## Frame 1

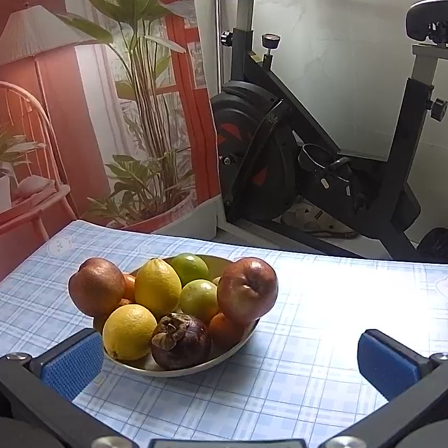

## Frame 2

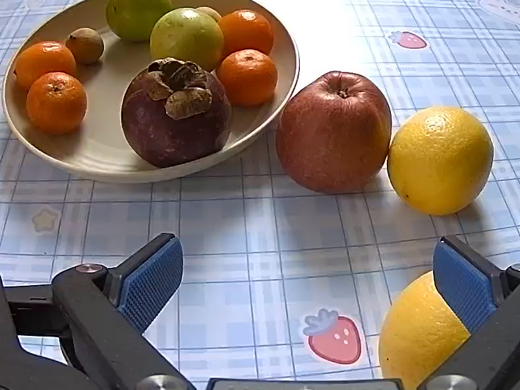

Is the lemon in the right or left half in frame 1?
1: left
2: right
1
